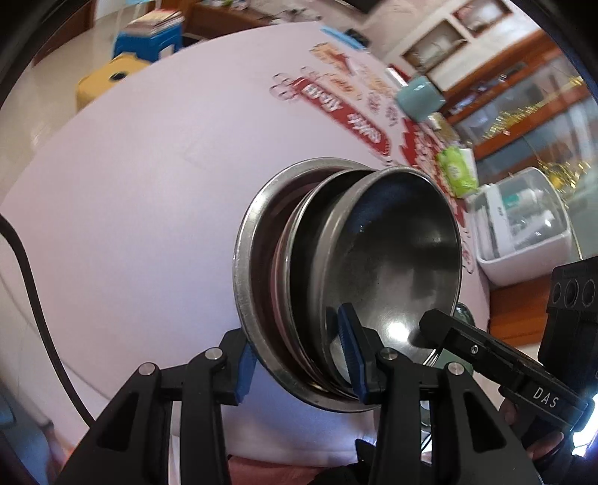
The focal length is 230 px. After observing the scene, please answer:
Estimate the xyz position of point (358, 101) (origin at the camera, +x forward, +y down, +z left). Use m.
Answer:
(0.379, -0.306, -0.123)

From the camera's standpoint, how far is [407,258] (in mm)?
139

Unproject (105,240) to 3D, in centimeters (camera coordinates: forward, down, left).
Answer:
(12.8, -1.0, 14.5)

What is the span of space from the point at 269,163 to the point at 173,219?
4.44 inches

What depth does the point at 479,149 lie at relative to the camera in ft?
2.31

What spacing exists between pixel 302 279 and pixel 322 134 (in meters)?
0.26

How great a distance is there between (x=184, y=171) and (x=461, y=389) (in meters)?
0.23

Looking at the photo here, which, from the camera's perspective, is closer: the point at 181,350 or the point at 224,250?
the point at 181,350

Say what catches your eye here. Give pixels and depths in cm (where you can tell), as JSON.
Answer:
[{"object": "yellow stool", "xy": [108, 78]}, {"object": "black cable", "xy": [34, 299]}, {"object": "pale tablecloth", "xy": [149, 168], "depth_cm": 16.0}, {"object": "blue stool", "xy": [149, 40]}, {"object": "teal mug", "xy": [418, 97], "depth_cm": 44.1}, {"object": "green wipes pack", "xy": [455, 172], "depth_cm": 45.8}]

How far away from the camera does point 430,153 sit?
487 mm

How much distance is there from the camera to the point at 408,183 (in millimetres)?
107

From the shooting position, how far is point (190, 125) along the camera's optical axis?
190 millimetres

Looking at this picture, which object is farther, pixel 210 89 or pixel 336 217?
pixel 210 89

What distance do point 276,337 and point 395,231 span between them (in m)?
0.10

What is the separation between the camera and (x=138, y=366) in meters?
0.12

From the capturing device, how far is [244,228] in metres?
0.09

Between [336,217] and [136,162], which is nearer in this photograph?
[336,217]

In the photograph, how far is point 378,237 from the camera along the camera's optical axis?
0.438ft
